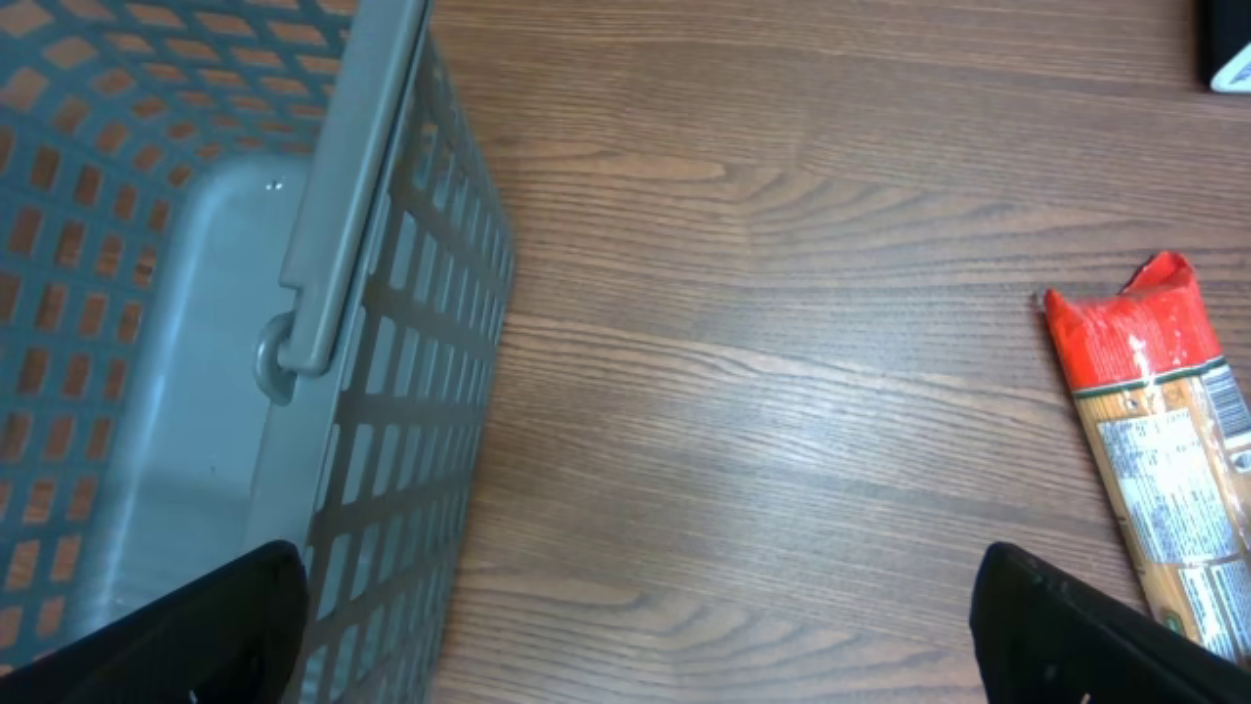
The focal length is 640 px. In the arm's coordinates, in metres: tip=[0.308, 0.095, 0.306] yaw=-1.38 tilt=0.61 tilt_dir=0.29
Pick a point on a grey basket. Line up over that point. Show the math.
Grey basket: pixel (255, 286)
Going straight down, the gripper lands at: (663, 481)
Gap right in the picture: about -0.282 m
Gap up in the picture: about 0.130 m
Picture right, in the arm's axes = (cos(yaw), sin(yaw)) = (cos(-1.38), sin(-1.38)) = (0.190, -0.982)
Picture up, in the arm's axes = (-sin(yaw), cos(yaw)) = (0.982, 0.190)
Move = gap right * picture right + gap up * picture up = -0.282 * (0.190, -0.982) + 0.130 * (0.982, 0.190) = (0.074, 0.302) m
New position = tip + move = (0.308, 0.095) + (0.074, 0.302) = (0.382, 0.397) m
Length of the move = sqrt(0.074^2 + 0.302^2) = 0.311 m
Already lined up (within 0.02 m)? 0.311 >= 0.02, so no
